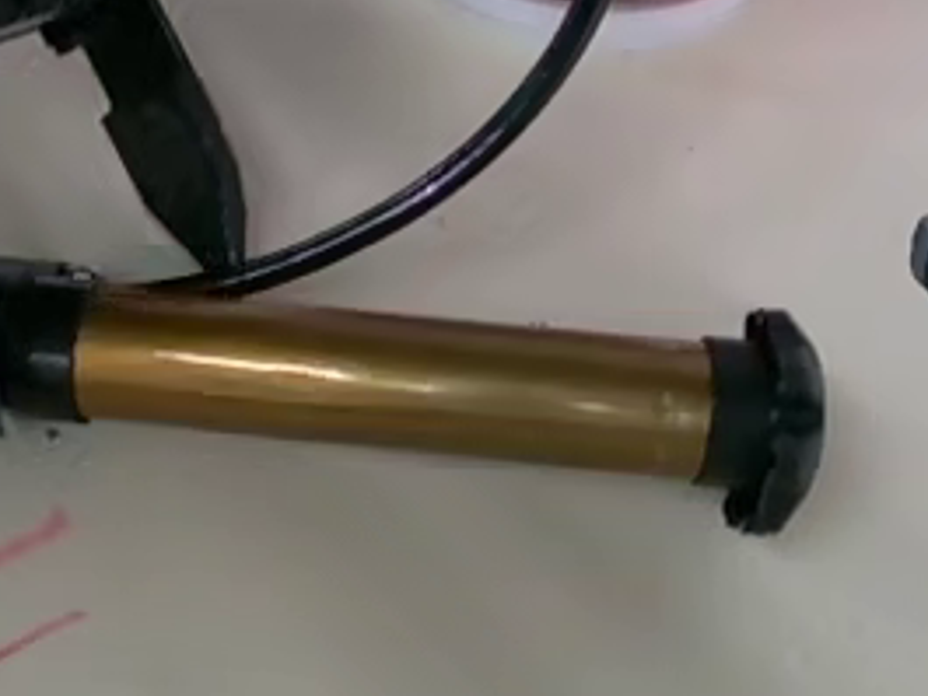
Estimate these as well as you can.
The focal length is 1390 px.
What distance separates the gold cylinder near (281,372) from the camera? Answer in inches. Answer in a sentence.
Looking through the camera, the gold cylinder near (281,372) is about 11.0 in away.
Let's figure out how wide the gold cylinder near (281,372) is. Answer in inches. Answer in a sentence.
The gold cylinder near (281,372) measures 1.0 in across.
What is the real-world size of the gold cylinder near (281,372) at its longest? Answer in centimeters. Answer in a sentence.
The true length of the gold cylinder near (281,372), not its pixel size, is 12.7 cm.
